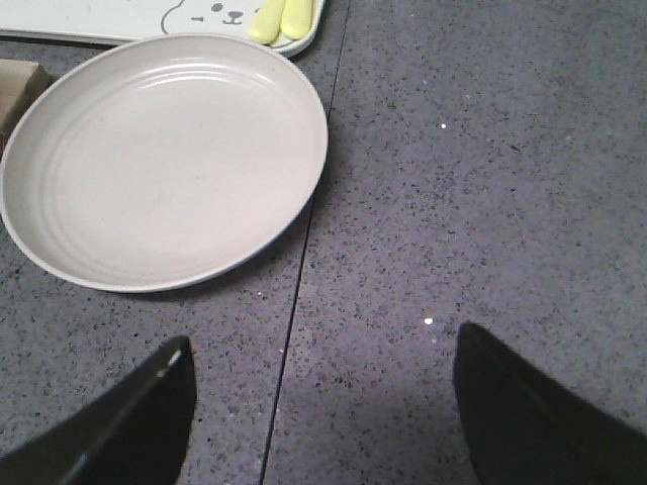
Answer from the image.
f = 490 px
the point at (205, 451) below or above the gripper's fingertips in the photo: below
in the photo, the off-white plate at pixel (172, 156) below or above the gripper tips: above
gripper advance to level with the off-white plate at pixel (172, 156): 23.0 cm
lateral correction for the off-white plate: left
